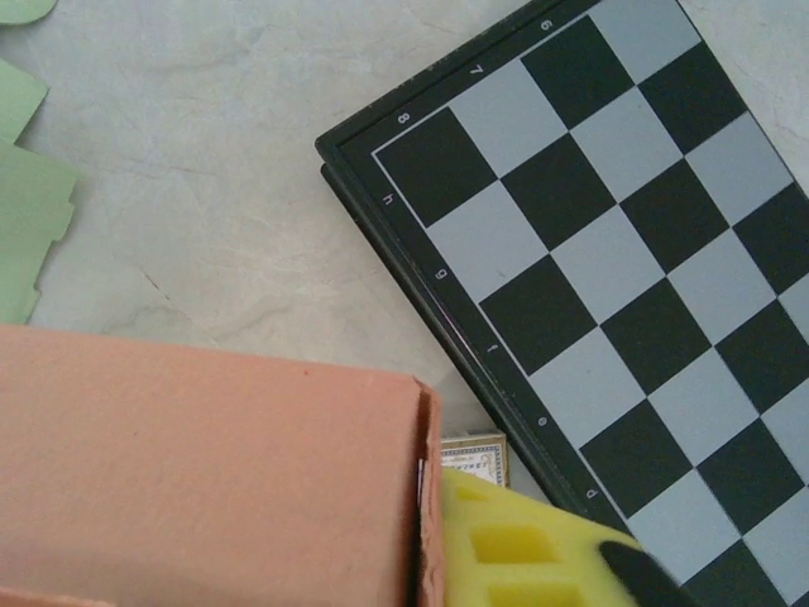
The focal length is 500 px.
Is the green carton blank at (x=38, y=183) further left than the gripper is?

yes

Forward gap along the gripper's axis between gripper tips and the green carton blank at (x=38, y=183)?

0.160 meters

